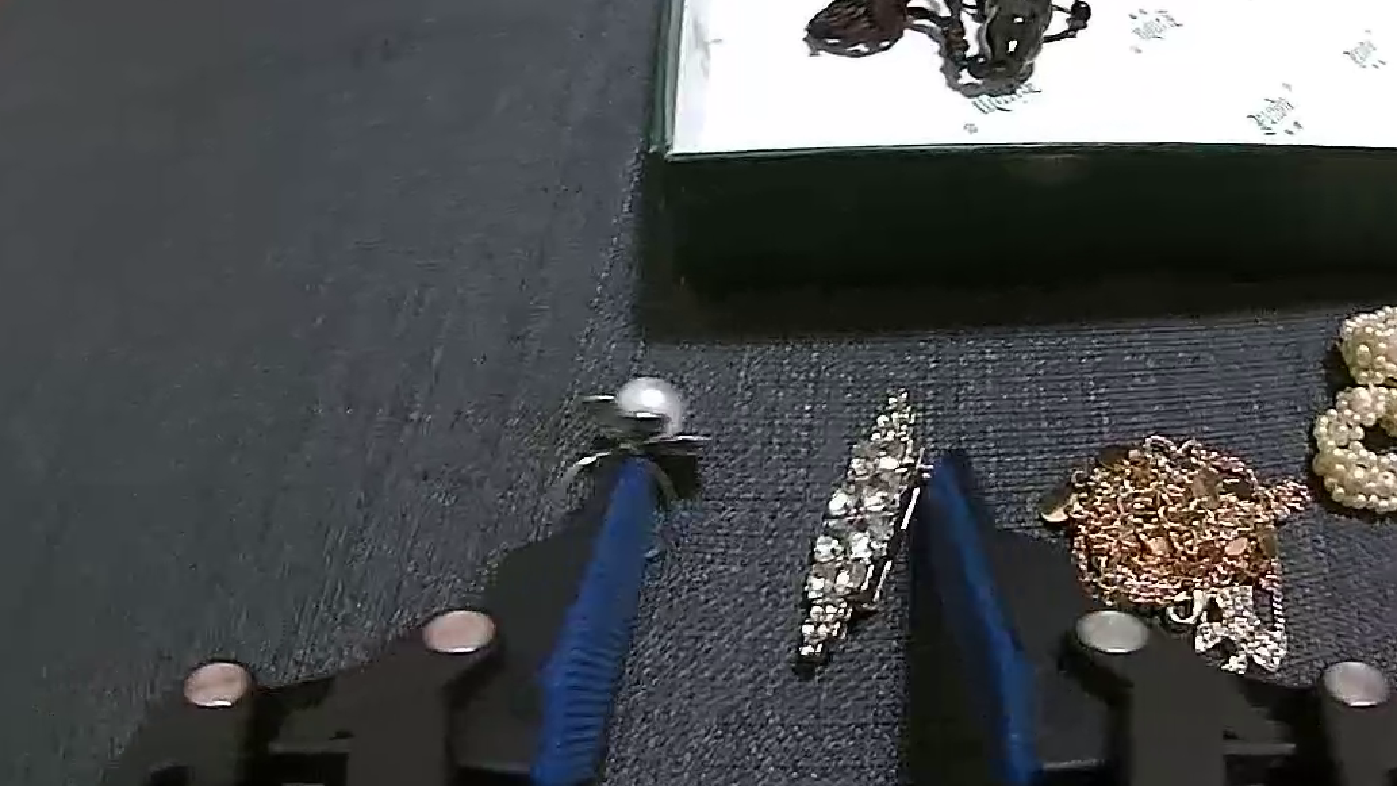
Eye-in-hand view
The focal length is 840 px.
<question>For the silver brooch @ (860, 540) to end up at the gold brooch @ (1169, 521), does it shift right or left?
A: left
B: right</question>
<answer>B</answer>
<question>For grasp planning: is the width of the silver brooch @ (860, 540) less than 0.03 m?
A: Yes
B: No</question>
<answer>A</answer>
